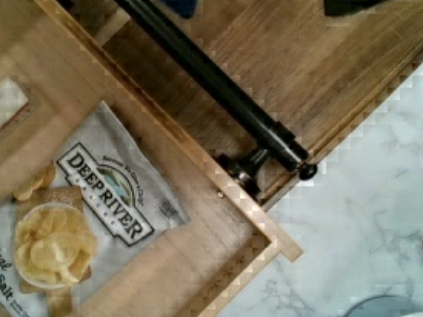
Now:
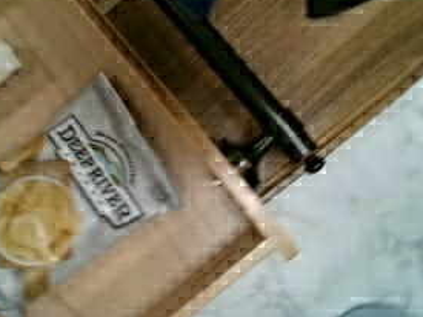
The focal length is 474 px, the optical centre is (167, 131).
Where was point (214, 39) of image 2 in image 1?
[206, 63]
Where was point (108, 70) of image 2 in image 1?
[109, 98]
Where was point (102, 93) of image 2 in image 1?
[104, 118]
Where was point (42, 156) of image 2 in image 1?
[54, 183]
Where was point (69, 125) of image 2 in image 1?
[77, 152]
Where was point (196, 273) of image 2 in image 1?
[207, 284]
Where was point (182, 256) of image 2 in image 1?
[193, 268]
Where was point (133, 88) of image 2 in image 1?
[133, 113]
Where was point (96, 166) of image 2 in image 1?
[105, 189]
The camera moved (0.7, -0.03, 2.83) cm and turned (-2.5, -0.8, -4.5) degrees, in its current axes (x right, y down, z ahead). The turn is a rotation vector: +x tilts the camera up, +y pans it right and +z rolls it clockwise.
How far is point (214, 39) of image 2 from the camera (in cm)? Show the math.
In image 1: (206, 63)
Lens distortion: small
Without the rotation = (206, 63) rotated by (2.5, 0.8, 4.5) degrees = (219, 45)
Parallax in y = 45 - 39 = 6 px, too small to triangulate
Estimated depth ≈ 35.1 cm
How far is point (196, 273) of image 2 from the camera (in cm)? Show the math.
In image 1: (207, 284)
Lens distortion: small
Without the rotation = (207, 284) rotated by (2.5, 0.8, 4.5) degrees = (202, 265)
Parallax in y = 265 - 273 = -8 px, too small to triangulate
Estimated depth ≈ 39.3 cm
